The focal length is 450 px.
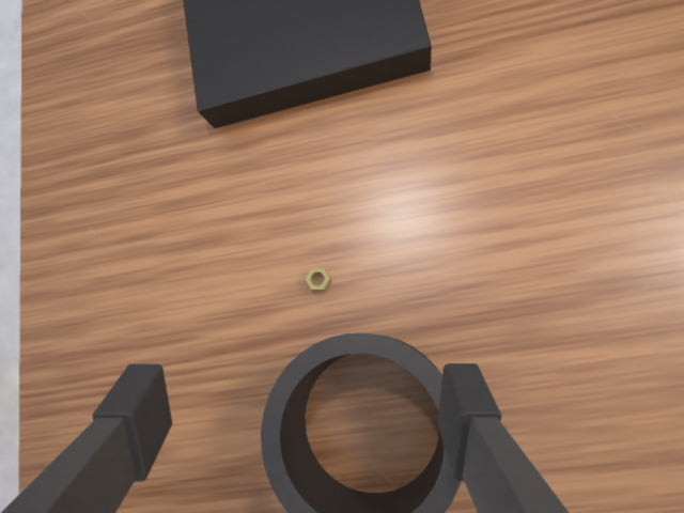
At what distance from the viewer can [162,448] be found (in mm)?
270

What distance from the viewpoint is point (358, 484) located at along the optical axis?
0.247 metres

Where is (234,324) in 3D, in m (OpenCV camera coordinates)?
(-0.066, 0.042, 0.277)

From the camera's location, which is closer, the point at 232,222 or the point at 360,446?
the point at 360,446

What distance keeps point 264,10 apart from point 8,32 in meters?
1.492

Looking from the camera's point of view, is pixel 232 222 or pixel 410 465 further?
pixel 232 222

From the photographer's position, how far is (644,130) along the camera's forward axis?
0.256 m

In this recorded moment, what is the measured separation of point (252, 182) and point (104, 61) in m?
0.156

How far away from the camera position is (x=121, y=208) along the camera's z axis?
30.5 cm

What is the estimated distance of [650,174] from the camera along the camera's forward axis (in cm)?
25.1

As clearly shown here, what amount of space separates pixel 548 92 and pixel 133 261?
283 mm

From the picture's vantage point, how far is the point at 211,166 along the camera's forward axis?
0.300 metres

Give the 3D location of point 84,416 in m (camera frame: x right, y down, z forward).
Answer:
(-0.162, 0.100, 0.282)

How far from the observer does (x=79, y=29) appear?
34.0 centimetres

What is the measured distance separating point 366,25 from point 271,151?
0.096 meters

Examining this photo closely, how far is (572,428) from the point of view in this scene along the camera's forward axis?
235 mm

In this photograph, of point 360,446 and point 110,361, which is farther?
point 110,361
